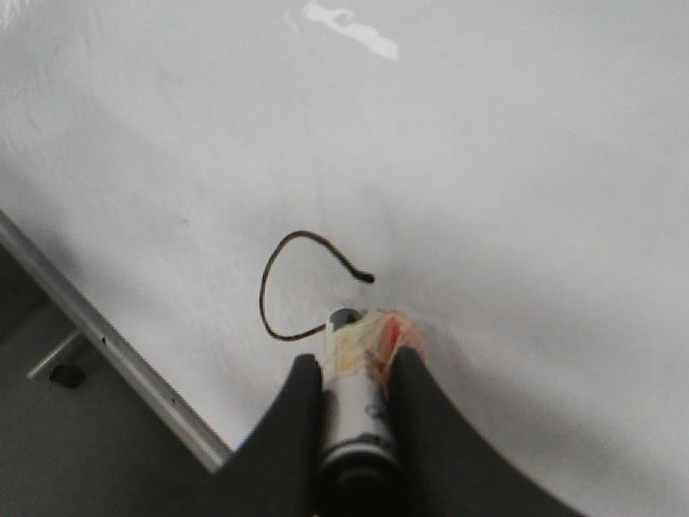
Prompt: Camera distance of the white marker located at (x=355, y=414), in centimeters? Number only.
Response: 8.7

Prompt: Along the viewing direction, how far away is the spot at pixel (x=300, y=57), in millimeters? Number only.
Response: 197

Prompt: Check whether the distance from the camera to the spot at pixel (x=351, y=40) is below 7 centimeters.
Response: nope

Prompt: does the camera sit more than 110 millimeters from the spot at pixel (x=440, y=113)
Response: yep

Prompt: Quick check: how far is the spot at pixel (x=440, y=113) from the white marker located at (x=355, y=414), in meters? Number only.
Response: 0.116

